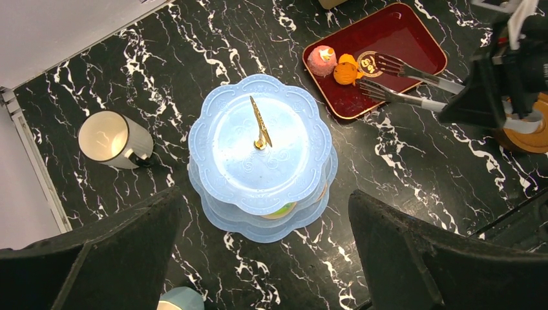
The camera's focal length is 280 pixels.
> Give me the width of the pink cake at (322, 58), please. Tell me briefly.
I'd say 51 millimeters.
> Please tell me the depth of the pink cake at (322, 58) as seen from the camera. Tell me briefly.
517 millimeters from the camera.
